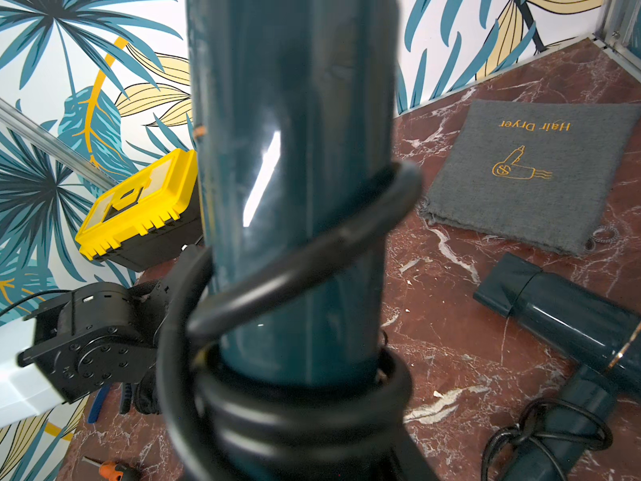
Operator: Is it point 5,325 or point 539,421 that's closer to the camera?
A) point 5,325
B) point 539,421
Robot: A) point 5,325
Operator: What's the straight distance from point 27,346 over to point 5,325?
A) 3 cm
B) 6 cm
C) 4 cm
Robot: C) 4 cm
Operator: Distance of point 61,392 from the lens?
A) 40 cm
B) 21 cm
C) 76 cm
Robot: B) 21 cm
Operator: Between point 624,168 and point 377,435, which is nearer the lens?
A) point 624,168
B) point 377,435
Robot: B) point 377,435
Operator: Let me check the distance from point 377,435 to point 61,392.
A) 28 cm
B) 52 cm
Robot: A) 28 cm
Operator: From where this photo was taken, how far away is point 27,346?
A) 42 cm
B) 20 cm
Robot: B) 20 cm
